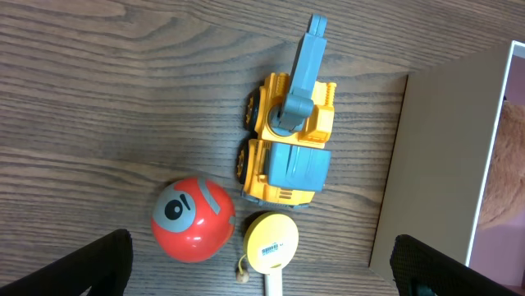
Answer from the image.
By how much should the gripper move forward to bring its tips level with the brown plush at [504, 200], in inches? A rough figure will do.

3 in

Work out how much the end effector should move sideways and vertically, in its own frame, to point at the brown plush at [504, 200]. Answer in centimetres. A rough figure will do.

17 cm to the right and 4 cm down

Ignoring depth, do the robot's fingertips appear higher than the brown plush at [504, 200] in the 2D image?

no

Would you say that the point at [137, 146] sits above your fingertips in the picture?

yes

